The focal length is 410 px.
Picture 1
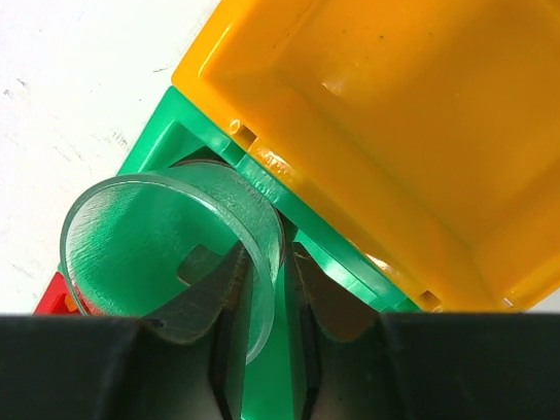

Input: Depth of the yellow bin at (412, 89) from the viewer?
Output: about 19.5 cm
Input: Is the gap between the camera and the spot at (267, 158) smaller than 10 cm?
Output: no
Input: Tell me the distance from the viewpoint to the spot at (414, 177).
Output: about 21.0 cm
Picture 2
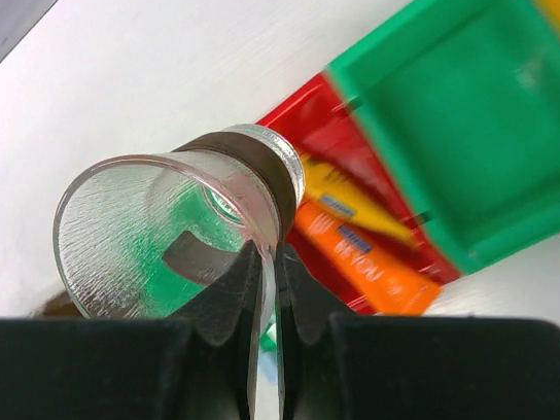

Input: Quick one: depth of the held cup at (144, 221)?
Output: about 17.7 cm
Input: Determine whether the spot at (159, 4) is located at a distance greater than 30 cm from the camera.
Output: yes
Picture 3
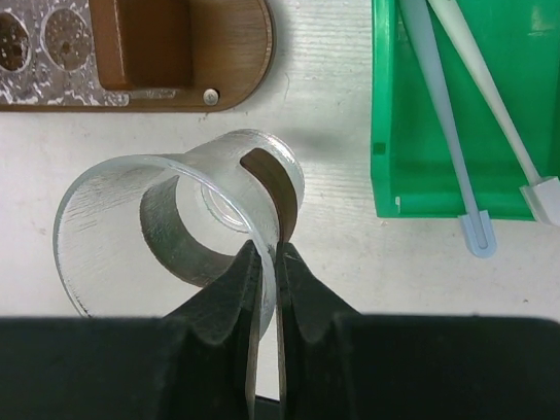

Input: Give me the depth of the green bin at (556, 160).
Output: about 25.0 cm
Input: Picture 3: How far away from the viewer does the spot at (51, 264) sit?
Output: about 42.0 cm
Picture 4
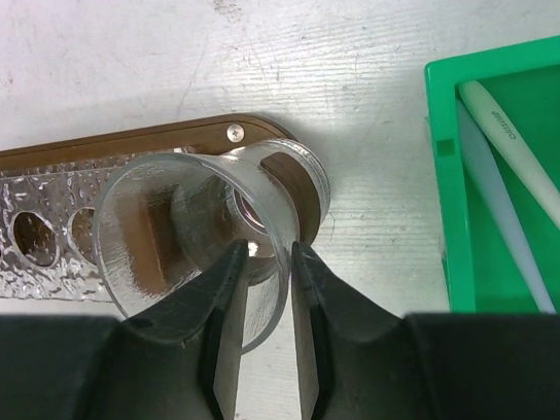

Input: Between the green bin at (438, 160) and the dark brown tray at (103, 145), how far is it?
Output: about 21.8 cm
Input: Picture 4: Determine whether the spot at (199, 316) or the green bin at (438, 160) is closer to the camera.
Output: the spot at (199, 316)
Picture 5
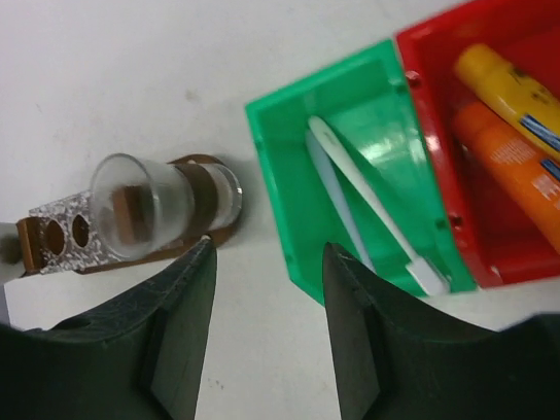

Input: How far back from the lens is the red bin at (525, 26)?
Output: about 25.7 cm
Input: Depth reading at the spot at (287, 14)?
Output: about 37.2 cm
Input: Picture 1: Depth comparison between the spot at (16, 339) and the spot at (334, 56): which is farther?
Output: the spot at (334, 56)
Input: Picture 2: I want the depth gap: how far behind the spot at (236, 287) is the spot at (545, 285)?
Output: about 21.4 cm
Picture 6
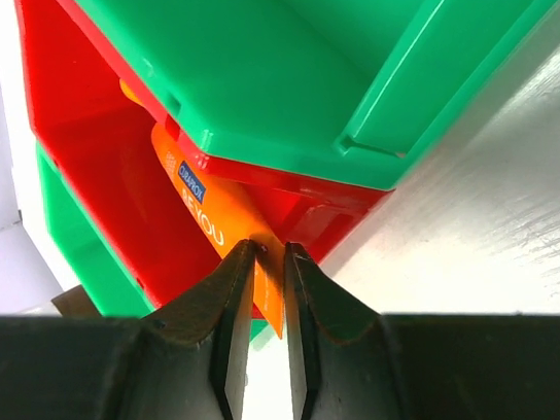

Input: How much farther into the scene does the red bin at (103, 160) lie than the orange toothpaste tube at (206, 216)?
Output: about 6.3 cm
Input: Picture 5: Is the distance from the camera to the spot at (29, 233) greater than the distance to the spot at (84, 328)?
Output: yes
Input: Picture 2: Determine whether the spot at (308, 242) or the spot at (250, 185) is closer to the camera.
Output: the spot at (250, 185)
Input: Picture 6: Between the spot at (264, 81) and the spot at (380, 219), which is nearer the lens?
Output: the spot at (264, 81)
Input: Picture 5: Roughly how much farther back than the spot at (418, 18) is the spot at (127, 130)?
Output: about 17.7 cm
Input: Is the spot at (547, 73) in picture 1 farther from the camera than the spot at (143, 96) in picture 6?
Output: yes
